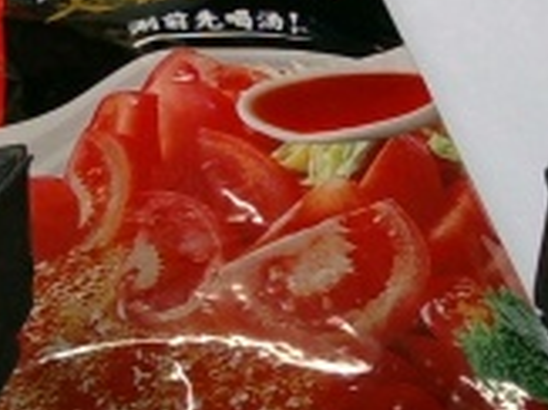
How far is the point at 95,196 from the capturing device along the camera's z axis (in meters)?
0.133

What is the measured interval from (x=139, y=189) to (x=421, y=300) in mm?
53

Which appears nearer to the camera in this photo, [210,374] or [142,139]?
[210,374]

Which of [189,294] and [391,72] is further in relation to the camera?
[391,72]

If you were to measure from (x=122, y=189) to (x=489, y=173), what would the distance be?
0.332ft

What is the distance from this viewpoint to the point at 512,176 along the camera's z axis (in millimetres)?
193

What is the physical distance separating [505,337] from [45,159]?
0.090m

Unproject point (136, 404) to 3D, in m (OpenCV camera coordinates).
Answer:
(-0.020, 0.029, 0.107)

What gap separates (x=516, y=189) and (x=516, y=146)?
1.5 centimetres

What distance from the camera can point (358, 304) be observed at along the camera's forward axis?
0.122 metres

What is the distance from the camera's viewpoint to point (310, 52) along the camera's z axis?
167mm

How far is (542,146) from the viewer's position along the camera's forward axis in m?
0.200

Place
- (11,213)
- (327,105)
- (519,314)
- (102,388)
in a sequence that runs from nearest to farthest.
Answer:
1. (11,213)
2. (102,388)
3. (519,314)
4. (327,105)

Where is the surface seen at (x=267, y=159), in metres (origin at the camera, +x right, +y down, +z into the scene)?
(-0.002, -0.009, 0.139)

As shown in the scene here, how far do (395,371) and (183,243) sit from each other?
39 mm

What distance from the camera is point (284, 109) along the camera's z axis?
15.1 cm

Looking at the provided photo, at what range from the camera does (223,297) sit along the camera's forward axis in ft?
0.388

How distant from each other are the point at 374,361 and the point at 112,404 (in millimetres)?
40

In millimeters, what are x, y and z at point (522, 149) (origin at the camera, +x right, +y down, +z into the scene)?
(65, -15, 198)

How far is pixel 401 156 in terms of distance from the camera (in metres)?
0.149

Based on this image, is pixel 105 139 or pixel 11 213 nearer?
pixel 11 213

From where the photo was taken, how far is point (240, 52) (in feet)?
0.529

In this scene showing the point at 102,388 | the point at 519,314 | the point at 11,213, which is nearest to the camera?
the point at 11,213
